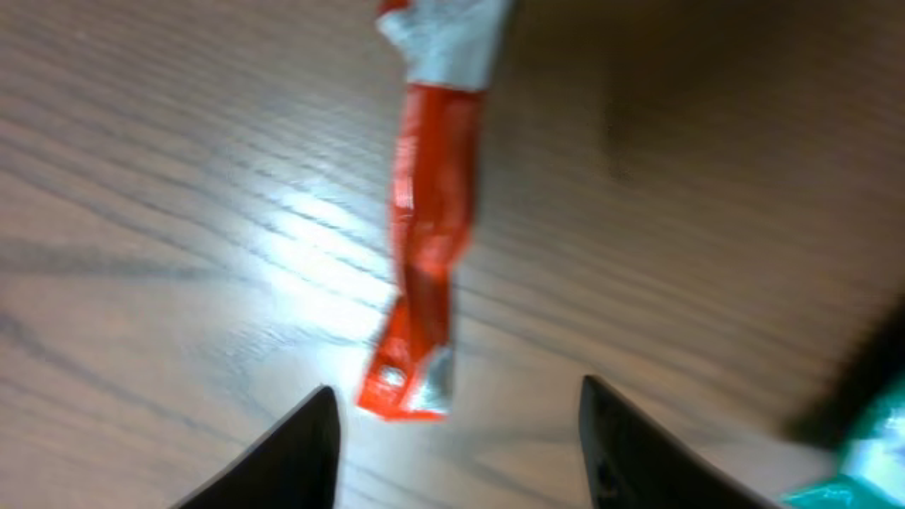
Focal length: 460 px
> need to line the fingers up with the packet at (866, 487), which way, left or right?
Right.
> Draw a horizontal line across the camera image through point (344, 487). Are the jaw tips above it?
Yes.
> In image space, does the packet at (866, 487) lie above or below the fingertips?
Below.
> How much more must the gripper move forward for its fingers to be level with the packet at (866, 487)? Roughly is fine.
Approx. 3 cm.
